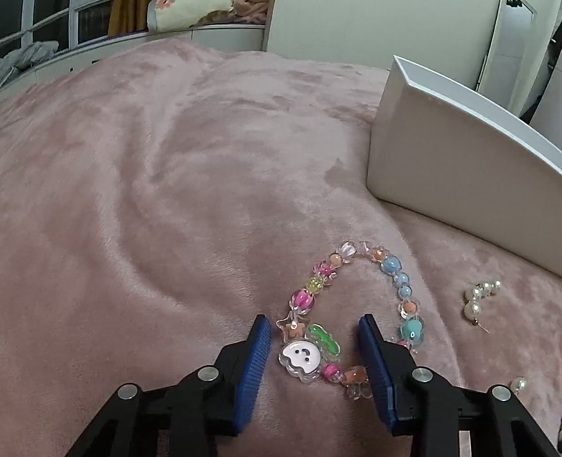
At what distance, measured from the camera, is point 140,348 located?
0.088 m

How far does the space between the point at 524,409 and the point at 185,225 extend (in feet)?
0.517

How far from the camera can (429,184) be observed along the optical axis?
0.183 meters

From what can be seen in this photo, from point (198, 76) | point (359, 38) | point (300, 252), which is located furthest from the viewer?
point (359, 38)

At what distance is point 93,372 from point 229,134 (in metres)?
0.185

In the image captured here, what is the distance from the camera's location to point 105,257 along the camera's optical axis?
11.0cm

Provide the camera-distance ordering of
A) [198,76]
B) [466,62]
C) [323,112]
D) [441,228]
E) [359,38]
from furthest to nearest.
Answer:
[466,62] > [359,38] > [198,76] > [323,112] > [441,228]

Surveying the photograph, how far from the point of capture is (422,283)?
0.492ft

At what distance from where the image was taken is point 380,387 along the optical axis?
0.071 m

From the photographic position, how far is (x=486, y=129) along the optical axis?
0.132m

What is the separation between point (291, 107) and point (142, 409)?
0.961 ft

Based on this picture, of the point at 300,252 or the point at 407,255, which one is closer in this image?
the point at 300,252

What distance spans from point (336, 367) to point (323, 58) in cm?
126.2

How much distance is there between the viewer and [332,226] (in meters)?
0.154

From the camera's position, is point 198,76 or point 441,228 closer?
point 441,228

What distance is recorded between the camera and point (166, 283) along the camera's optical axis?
0.109m

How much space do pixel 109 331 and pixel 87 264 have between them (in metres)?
0.036

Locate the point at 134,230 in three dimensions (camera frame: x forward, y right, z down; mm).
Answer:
(127, -75, 0)

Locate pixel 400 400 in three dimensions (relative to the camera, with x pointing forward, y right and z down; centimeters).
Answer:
(6.1, 3.3, 4.8)

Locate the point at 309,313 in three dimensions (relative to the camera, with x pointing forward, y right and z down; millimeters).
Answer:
(111, 12, 36)

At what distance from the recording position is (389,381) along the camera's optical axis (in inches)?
2.71

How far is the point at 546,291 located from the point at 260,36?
1.500 meters

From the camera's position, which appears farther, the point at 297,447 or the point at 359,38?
the point at 359,38
